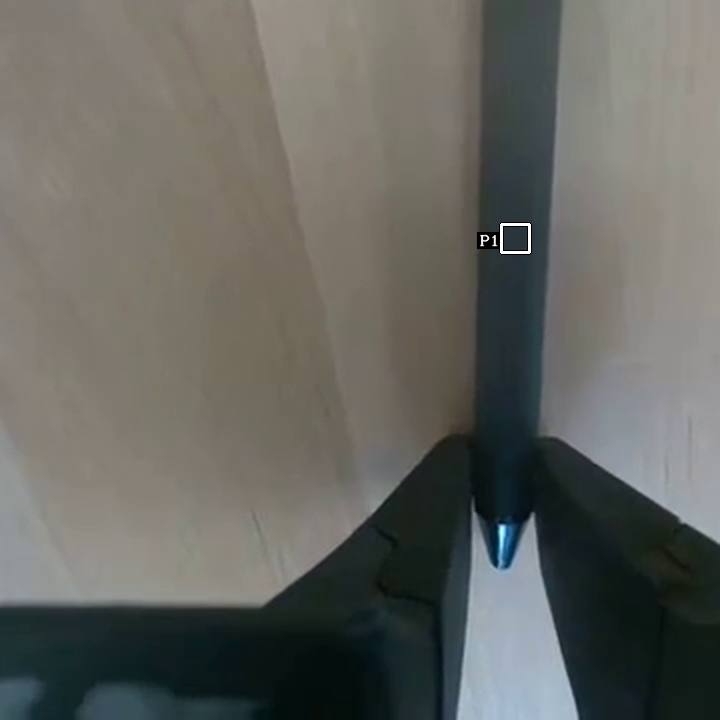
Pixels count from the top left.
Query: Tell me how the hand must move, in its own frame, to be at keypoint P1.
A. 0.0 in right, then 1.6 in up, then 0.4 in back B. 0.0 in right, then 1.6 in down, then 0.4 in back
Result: A
